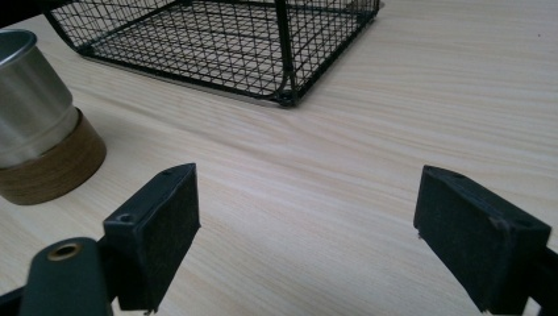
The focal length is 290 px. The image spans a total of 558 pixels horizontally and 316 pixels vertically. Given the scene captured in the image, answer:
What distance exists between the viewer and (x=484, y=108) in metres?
0.204

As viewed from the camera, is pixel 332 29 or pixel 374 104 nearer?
pixel 374 104

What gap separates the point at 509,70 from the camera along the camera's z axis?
0.233 metres

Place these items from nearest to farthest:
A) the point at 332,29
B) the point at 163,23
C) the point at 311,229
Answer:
the point at 311,229, the point at 332,29, the point at 163,23

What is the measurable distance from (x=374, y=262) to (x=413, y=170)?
67mm

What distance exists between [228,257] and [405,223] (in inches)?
3.66

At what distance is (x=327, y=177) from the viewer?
17.5 cm

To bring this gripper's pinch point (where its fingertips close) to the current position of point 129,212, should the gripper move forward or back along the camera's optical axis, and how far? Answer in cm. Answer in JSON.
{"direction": "back", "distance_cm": 4.9}

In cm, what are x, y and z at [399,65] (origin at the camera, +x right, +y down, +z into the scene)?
(11.0, -8.4, 25.9)

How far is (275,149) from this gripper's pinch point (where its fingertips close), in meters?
0.088

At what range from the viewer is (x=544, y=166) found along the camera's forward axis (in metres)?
0.163

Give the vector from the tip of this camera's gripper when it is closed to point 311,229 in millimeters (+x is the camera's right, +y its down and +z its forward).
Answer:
(8, 31, 39)

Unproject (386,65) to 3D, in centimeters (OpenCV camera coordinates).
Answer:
(9.9, -8.5, 26.1)

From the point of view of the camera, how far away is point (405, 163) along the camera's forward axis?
0.576ft

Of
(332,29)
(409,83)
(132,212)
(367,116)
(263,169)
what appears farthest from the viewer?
(332,29)

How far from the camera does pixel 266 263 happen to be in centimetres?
14.0

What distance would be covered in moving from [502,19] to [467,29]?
0.044 metres

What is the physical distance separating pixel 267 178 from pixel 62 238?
0.124m

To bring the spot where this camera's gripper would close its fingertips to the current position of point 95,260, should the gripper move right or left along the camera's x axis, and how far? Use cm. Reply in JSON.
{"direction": "left", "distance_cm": 4.3}

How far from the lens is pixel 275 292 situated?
13.0 cm

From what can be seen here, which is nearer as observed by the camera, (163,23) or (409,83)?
(409,83)

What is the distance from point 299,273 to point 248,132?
0.373ft

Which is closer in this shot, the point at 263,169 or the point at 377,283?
the point at 377,283

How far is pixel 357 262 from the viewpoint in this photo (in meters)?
0.136

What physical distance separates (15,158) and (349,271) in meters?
0.194

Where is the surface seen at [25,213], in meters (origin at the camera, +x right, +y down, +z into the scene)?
(-0.162, 0.036, 0.182)

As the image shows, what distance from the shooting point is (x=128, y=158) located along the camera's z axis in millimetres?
209
